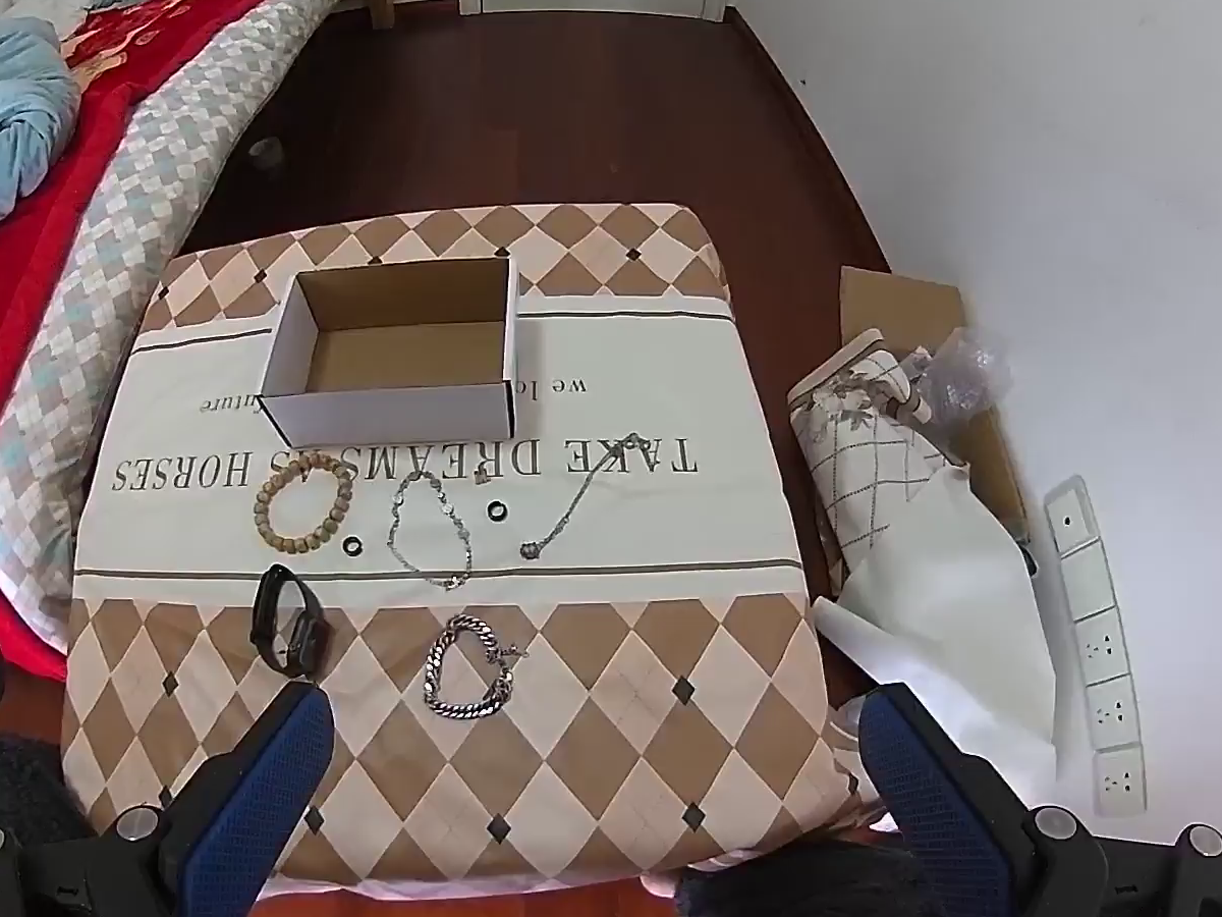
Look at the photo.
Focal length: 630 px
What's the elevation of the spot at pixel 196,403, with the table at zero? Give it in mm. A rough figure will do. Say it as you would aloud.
zero millimetres
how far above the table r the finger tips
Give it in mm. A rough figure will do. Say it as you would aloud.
two hundred seventy millimetres
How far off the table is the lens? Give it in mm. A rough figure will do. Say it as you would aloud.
four hundred three millimetres
